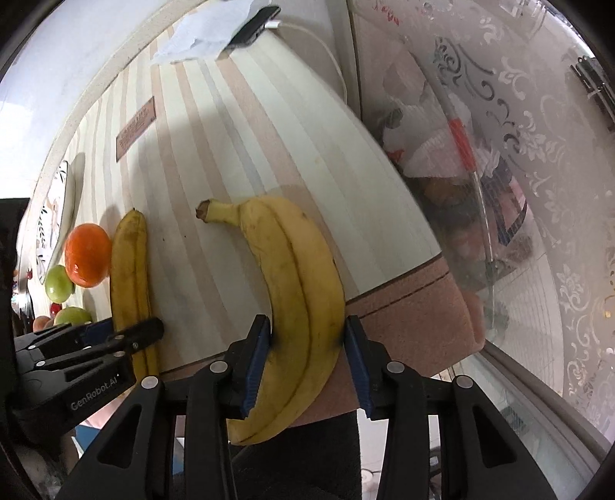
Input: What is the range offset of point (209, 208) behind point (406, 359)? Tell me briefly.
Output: 23mm farther.
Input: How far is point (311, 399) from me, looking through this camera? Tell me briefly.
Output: Its depth is about 110mm.
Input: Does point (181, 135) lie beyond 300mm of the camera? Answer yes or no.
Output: no
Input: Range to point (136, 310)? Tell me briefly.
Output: Somewhere near 145mm.
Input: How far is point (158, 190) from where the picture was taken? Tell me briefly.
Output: Roughly 165mm.
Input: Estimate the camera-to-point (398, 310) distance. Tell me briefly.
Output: It's about 122mm away.
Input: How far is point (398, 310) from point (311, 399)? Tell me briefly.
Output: The distance is about 67mm.
